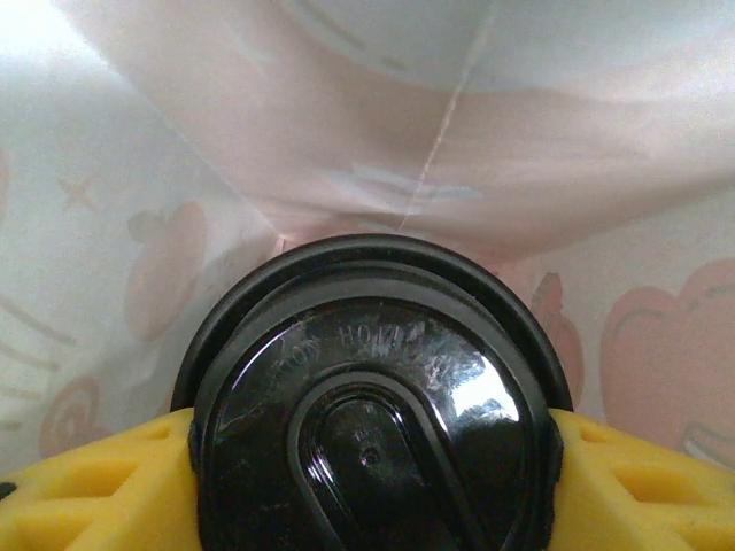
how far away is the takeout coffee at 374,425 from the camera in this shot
0.08m
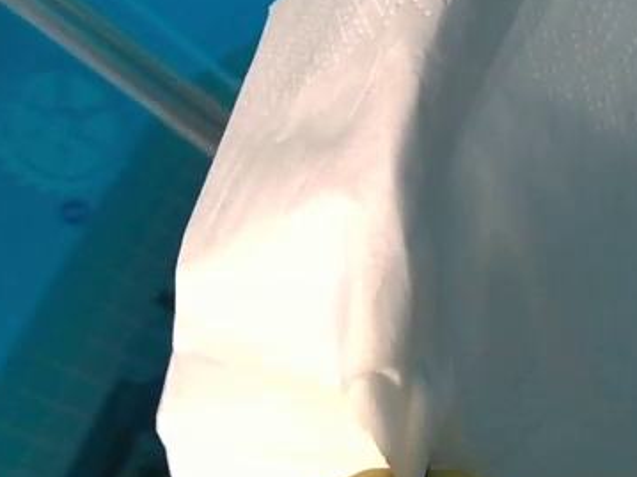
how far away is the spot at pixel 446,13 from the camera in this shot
0.09m
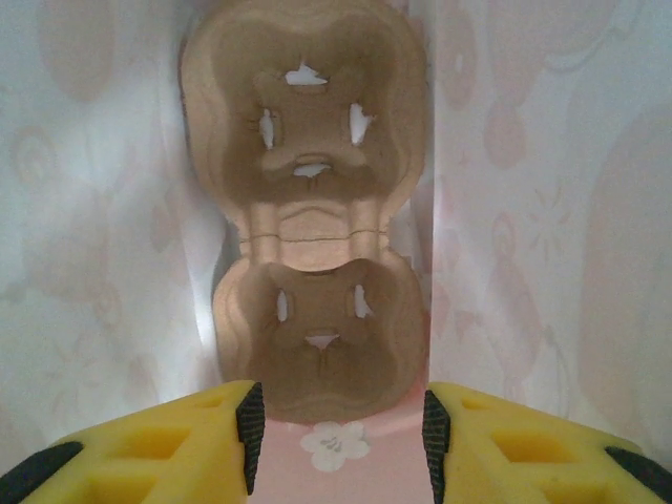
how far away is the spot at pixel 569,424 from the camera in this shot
0.07m
